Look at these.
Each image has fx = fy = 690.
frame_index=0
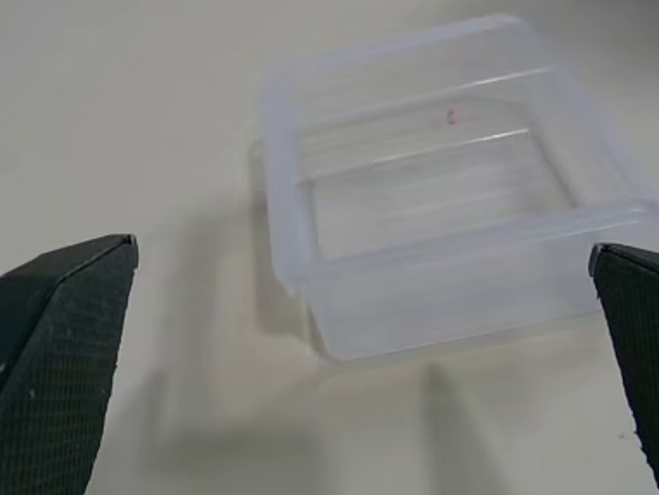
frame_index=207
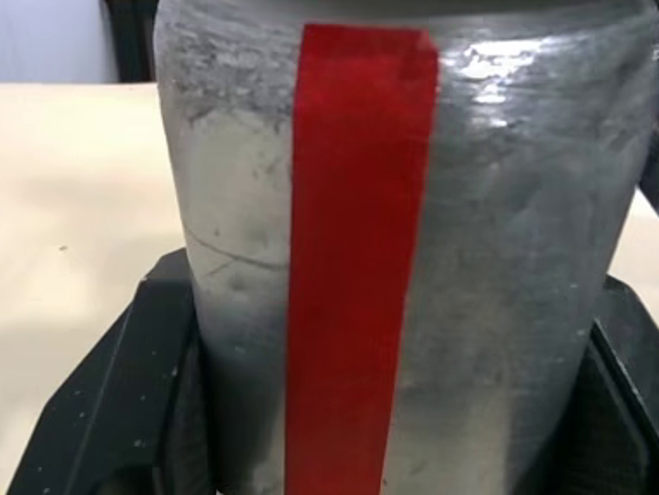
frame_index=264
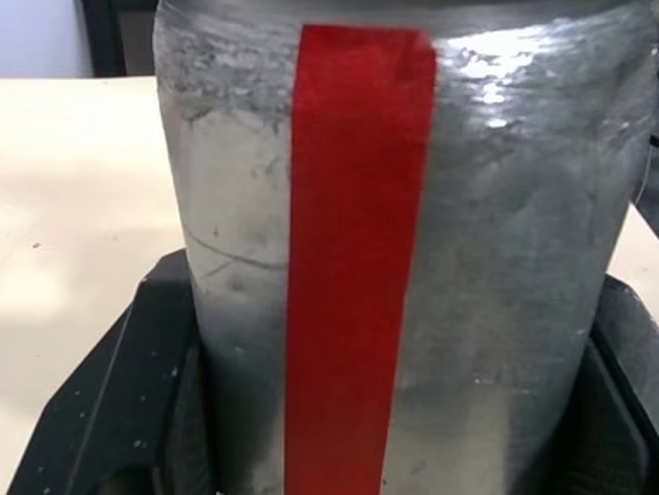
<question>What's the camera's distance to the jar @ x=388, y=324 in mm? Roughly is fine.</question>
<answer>Roughly 59 millimetres.</answer>
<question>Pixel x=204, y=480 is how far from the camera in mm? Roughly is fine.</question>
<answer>About 74 millimetres.</answer>
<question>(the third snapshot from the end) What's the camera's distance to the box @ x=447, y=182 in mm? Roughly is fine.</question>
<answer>The box @ x=447, y=182 sits about 262 millimetres away.</answer>
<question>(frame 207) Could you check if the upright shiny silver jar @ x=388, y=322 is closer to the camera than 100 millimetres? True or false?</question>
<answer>True</answer>
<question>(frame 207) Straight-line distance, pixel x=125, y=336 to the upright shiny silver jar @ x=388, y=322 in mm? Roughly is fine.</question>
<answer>roughly 28 millimetres</answer>
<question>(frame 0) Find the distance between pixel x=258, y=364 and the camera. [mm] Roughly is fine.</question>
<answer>Close to 217 millimetres.</answer>
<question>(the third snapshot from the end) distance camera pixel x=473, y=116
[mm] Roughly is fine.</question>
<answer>286 millimetres from the camera.</answer>
